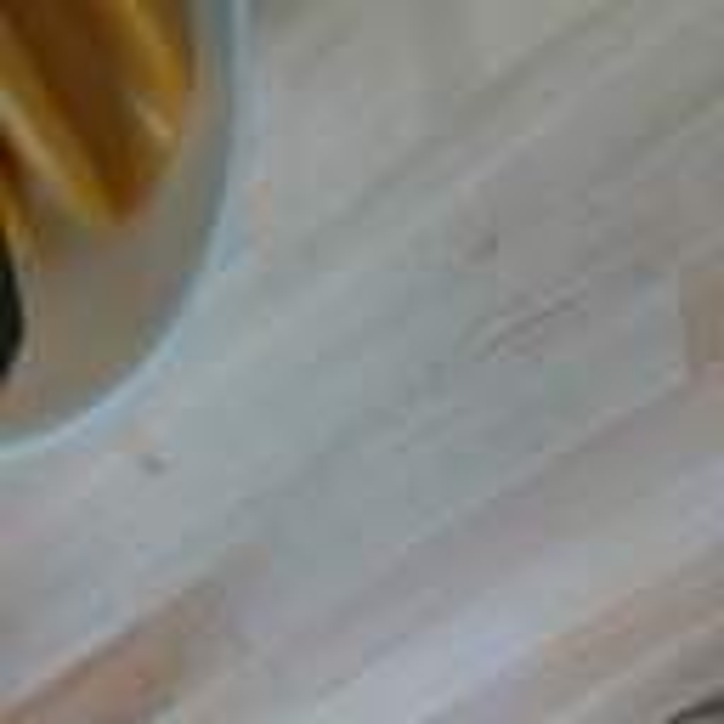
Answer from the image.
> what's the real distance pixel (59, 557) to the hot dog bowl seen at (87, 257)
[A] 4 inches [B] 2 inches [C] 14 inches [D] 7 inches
[A] 4 inches
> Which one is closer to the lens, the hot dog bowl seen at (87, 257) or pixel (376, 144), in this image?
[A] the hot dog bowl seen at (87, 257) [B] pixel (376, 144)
[A] the hot dog bowl seen at (87, 257)
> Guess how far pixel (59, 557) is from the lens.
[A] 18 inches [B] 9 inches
[B] 9 inches
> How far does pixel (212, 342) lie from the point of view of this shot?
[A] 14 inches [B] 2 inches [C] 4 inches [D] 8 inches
[D] 8 inches
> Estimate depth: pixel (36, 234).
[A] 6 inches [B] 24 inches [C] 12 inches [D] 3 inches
[A] 6 inches
